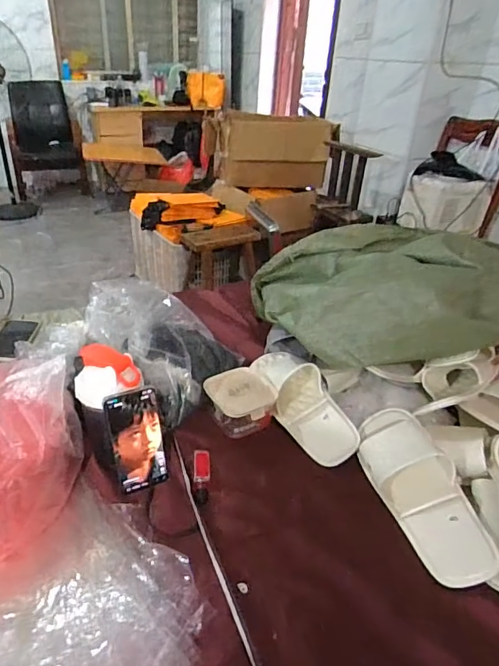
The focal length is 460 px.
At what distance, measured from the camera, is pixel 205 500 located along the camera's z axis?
676mm

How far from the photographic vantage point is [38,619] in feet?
1.55

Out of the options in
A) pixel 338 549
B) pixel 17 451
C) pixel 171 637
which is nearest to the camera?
pixel 171 637

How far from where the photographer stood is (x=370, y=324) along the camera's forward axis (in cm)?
79.7

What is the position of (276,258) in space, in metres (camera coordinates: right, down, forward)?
(0.051, -0.150, 0.953)

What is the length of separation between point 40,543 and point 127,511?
0.12 metres

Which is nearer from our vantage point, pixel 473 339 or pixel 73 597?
pixel 73 597

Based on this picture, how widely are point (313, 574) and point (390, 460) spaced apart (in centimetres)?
19.7

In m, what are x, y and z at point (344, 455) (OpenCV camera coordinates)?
(0.154, 0.204, 0.774)

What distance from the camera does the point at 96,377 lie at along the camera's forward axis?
2.097ft

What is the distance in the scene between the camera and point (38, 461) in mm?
550

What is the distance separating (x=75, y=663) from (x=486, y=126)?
2.87 meters

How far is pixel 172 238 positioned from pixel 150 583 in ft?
7.43

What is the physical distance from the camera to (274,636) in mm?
526

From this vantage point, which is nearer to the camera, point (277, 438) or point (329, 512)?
point (329, 512)

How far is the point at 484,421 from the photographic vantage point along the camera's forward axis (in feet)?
2.74

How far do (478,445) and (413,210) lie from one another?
6.828 feet

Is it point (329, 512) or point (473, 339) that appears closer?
point (329, 512)

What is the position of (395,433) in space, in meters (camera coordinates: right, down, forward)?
(0.223, 0.156, 0.731)

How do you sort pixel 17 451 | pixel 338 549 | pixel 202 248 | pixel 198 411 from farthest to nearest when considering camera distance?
1. pixel 202 248
2. pixel 198 411
3. pixel 338 549
4. pixel 17 451

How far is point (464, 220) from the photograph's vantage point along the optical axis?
8.334 feet

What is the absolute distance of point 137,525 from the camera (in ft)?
2.06

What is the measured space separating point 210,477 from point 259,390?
0.602ft
